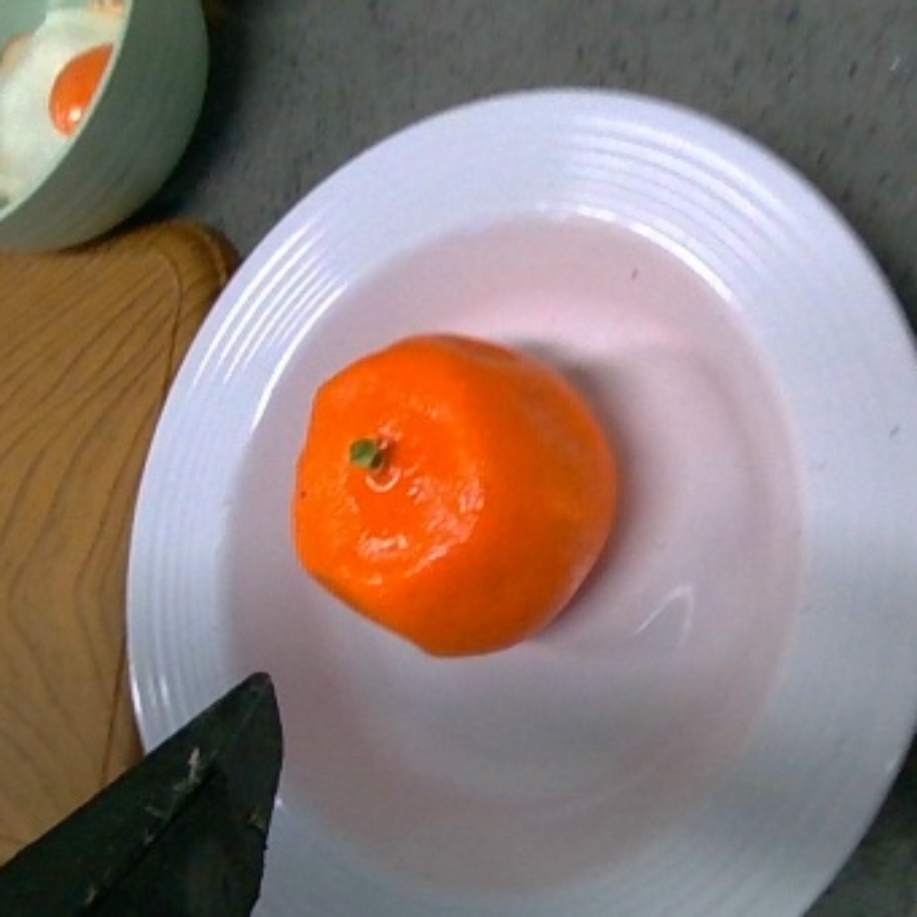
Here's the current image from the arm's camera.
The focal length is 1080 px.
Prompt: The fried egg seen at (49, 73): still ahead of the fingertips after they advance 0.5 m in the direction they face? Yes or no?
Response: no

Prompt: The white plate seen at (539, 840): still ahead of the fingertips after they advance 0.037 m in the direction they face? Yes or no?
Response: yes

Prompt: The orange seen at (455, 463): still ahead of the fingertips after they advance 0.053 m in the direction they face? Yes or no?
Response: yes

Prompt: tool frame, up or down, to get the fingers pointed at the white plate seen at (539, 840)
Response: down

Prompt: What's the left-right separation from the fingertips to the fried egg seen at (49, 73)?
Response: 20.8 cm to the left

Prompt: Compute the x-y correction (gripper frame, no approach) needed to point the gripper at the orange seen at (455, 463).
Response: 4.0 cm to the left, then 4.2 cm down

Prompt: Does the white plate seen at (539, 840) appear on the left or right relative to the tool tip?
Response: left

